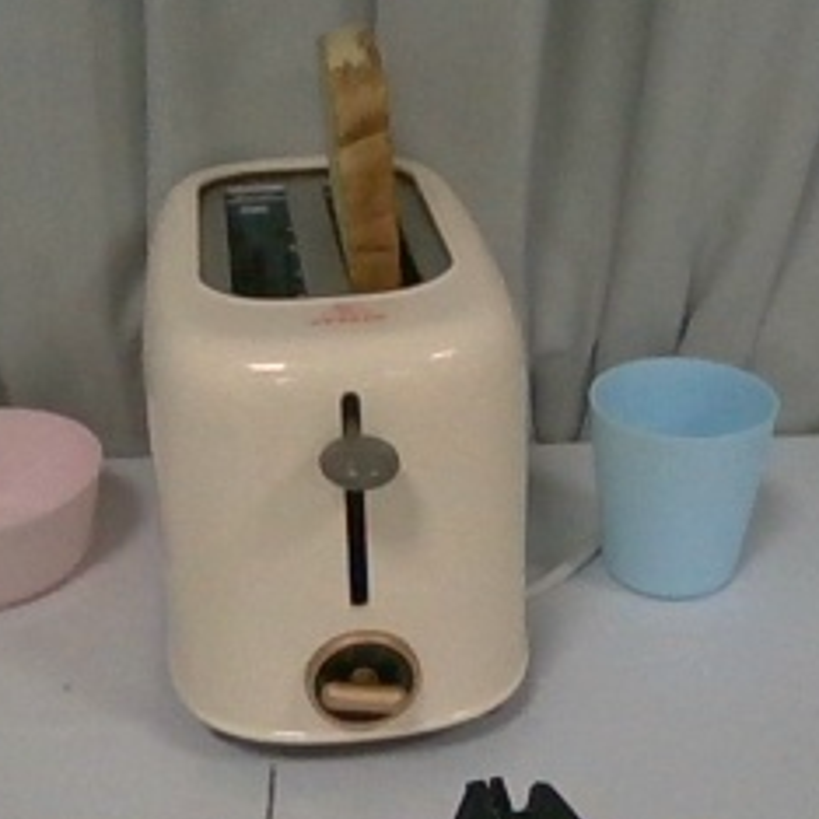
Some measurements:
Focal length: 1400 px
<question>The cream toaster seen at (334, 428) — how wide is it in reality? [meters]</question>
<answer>0.125 m.</answer>
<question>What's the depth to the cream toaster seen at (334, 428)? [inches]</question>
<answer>17.4 in.</answer>
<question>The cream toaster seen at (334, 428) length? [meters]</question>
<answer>0.200 m.</answer>
